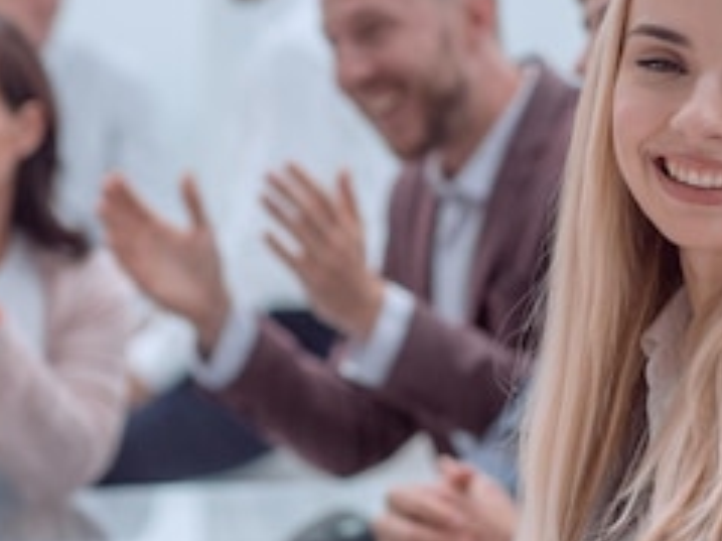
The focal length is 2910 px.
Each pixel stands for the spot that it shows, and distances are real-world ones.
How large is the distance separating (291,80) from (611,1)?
429 centimetres

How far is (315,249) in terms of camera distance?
368 centimetres

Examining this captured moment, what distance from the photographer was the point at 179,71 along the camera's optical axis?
28.2 feet

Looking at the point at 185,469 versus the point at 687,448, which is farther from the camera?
the point at 185,469

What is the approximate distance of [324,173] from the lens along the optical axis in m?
6.07

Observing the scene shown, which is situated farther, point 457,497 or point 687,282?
point 457,497

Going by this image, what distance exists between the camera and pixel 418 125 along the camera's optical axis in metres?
4.15

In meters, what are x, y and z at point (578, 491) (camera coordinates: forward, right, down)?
(1.91, 0.14, 0.14)

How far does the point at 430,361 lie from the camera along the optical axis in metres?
3.70

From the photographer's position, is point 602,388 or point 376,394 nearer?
point 602,388

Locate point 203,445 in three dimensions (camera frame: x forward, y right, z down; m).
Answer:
(5.04, -0.27, 0.30)

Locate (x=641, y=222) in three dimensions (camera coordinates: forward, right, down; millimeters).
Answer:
(1923, 186, -32)

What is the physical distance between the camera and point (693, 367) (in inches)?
71.2

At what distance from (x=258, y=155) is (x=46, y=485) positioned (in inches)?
84.7

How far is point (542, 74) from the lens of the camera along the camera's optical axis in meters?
4.08

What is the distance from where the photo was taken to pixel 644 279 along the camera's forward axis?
1937 millimetres

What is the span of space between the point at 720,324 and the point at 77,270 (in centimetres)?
247

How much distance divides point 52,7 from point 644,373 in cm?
577

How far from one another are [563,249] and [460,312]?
6.86ft

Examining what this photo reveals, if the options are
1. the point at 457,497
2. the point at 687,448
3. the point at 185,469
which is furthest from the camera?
the point at 185,469

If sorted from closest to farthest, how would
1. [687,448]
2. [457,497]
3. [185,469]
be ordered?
[687,448]
[457,497]
[185,469]

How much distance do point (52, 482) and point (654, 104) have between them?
7.78 feet

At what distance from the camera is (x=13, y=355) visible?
3.89 m
